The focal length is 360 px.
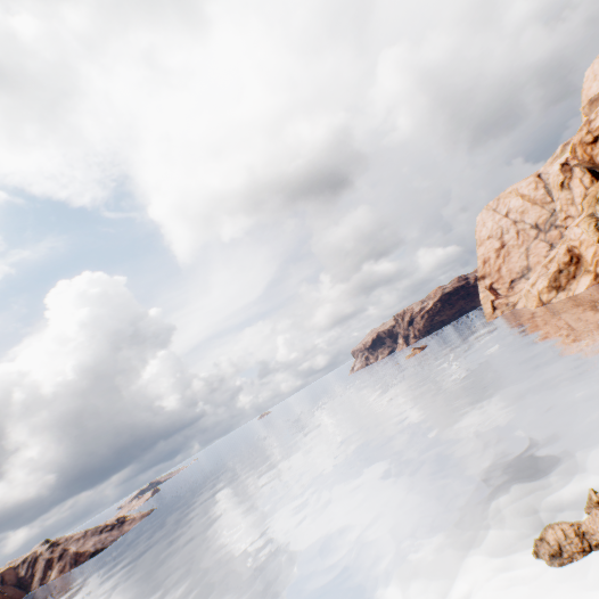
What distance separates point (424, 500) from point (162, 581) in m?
36.8

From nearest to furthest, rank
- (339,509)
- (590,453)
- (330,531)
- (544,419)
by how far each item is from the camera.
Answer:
1. (590,453)
2. (544,419)
3. (330,531)
4. (339,509)

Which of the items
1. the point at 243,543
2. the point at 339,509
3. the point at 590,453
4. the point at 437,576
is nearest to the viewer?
the point at 437,576

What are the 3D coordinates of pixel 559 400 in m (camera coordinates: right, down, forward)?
(21.32, 8.35, 30.49)

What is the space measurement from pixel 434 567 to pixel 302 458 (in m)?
49.1

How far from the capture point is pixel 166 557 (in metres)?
53.6

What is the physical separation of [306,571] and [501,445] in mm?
17623

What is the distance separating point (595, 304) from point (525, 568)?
162 feet

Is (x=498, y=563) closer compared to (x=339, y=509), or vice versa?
(x=498, y=563)

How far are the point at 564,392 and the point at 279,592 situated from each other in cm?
2782

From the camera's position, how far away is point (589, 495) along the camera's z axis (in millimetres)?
17827

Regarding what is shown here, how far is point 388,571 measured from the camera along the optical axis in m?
21.6

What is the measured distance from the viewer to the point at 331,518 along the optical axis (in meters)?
33.4

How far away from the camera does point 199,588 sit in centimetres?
3530

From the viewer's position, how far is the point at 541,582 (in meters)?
15.4

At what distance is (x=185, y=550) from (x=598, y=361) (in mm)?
56043

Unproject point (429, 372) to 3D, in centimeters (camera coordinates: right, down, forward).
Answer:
(2637, 1511, 7471)

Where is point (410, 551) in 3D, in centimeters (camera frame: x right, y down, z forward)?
(673, 1542, 2223)

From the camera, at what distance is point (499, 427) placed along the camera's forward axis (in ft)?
105

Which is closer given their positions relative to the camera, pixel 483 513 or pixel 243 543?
pixel 483 513

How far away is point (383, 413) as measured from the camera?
63.1 meters

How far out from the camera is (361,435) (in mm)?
57252

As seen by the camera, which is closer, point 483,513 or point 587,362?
point 483,513
